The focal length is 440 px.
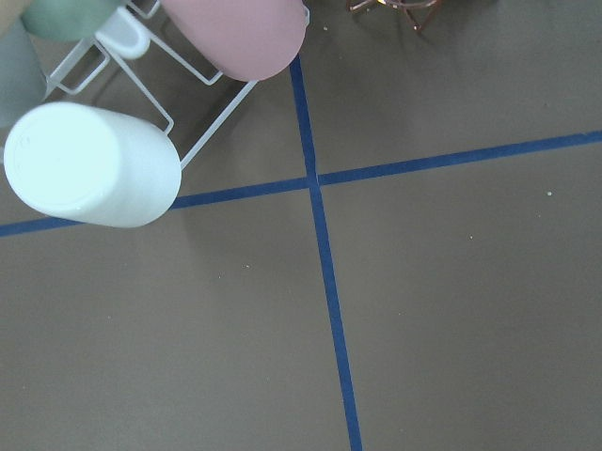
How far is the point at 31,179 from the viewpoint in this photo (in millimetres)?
209

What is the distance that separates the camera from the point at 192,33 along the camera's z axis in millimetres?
249

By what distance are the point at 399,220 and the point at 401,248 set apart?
24mm

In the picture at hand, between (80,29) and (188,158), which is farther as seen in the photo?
(188,158)

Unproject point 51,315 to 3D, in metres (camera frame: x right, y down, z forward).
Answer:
(-0.213, 0.074, 0.372)

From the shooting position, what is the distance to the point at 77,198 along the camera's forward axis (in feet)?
0.69

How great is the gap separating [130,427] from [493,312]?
0.33 m

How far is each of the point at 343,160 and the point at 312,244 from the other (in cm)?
7.6

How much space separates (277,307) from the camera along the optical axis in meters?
0.37

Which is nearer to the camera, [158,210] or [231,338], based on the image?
[158,210]

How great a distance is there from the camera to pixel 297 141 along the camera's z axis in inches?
14.54

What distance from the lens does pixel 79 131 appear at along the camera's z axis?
0.21 m

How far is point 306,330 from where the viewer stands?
0.37 meters

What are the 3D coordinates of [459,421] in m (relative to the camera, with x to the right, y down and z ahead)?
(0.136, 0.167, 0.377)

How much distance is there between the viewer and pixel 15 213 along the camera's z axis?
0.37 meters

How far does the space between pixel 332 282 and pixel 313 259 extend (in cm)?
2.5

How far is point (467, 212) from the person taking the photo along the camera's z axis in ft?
1.22

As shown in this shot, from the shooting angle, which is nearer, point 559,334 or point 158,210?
point 158,210

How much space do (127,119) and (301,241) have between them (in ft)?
0.57

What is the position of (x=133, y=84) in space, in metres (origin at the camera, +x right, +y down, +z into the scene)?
(-0.141, -0.121, 0.366)

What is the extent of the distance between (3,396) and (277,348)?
239 mm
